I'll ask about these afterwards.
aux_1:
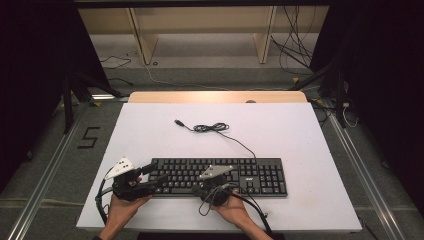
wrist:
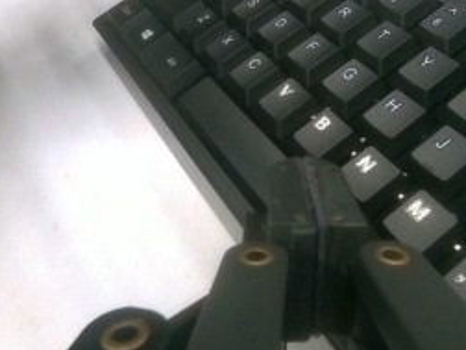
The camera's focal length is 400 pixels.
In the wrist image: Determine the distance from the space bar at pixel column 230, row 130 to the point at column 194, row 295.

53 mm.

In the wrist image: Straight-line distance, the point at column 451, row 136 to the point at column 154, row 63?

111 mm.

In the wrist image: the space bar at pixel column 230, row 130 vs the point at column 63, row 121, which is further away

The point at column 63, row 121.

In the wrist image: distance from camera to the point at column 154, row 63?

160 mm.

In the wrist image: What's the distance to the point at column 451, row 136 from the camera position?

104 mm.

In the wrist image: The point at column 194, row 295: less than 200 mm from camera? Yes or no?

Yes.

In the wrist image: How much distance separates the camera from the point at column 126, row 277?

136 mm.

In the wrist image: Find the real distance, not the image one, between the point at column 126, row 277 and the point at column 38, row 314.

32 mm.

